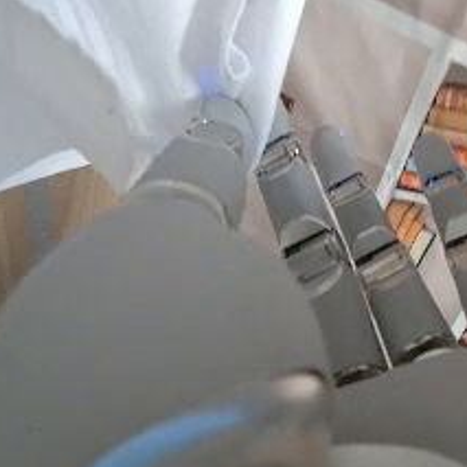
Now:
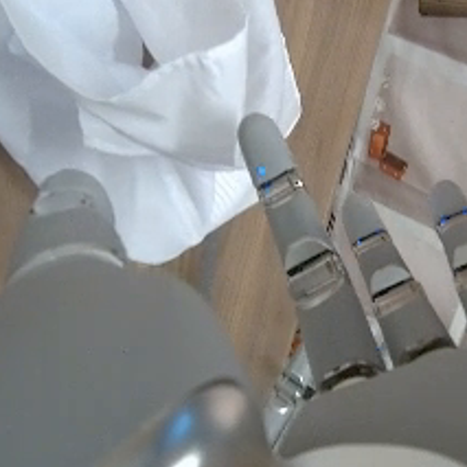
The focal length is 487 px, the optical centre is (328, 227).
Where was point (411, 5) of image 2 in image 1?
out of view
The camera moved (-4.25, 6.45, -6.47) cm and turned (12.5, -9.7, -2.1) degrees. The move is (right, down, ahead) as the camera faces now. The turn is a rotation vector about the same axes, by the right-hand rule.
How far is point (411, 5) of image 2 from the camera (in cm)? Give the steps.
Match in image 1: out of view, so can't triangulate
Estimated depth ≈ 53.6 cm
